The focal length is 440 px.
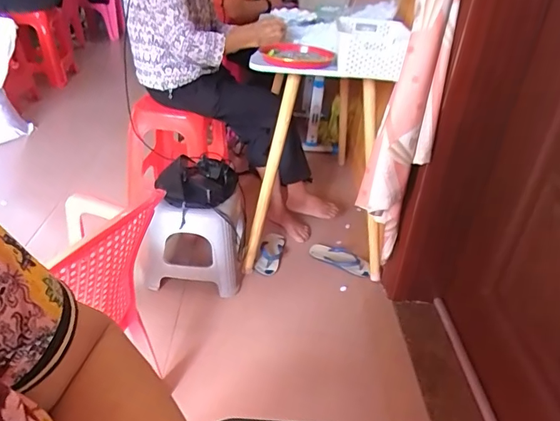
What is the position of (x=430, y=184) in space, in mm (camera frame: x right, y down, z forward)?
(432, -75, 1276)

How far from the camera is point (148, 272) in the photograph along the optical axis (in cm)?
146.6

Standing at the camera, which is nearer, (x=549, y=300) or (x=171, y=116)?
(x=549, y=300)

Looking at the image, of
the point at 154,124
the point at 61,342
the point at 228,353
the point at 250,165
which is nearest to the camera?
the point at 61,342

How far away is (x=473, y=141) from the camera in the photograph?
1.11 metres

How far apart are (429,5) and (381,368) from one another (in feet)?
3.27

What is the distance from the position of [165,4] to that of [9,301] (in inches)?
50.12

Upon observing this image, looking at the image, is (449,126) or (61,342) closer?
(61,342)

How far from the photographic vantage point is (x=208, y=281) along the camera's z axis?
58.94 inches

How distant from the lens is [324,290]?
156.0cm

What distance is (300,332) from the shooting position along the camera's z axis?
1.47 meters

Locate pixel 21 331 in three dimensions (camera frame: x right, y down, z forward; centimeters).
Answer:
(-14.2, 6.7, 24.4)

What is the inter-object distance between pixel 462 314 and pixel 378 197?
510 mm

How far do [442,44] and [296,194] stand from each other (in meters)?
0.92

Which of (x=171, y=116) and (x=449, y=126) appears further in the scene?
(x=171, y=116)

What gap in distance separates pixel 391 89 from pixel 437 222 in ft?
1.40

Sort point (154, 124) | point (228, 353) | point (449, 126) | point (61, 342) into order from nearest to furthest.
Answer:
point (61, 342) → point (449, 126) → point (228, 353) → point (154, 124)

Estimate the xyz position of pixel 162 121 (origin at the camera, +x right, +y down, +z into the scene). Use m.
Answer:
(-0.426, -0.322, 1.588)

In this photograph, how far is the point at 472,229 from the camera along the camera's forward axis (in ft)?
4.28

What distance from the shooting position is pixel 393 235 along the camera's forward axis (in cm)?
139.6

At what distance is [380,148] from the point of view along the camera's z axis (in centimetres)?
126.8

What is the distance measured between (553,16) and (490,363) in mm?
985

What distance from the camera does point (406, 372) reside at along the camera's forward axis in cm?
129.1
